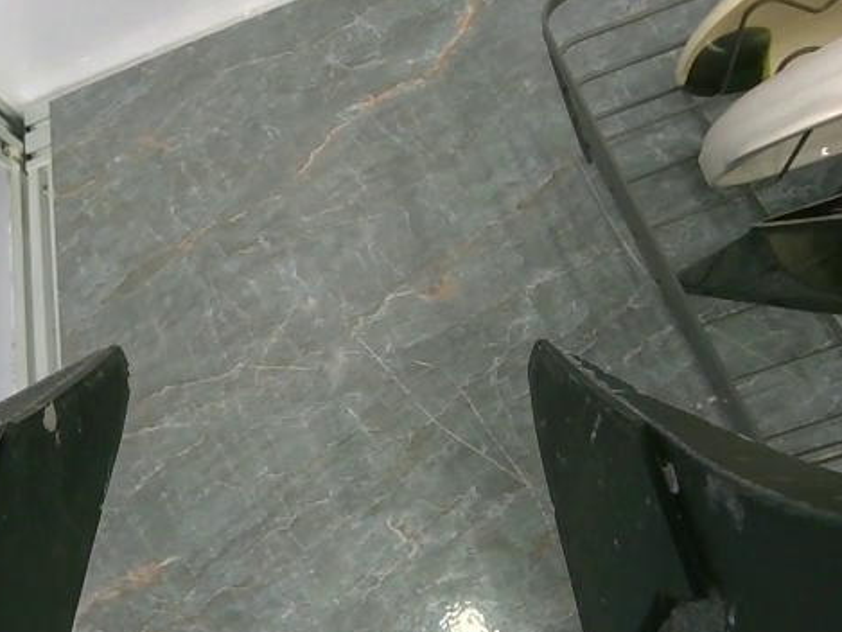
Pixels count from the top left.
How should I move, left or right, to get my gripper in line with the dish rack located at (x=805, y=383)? right
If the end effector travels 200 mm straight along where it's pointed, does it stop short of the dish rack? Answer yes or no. No
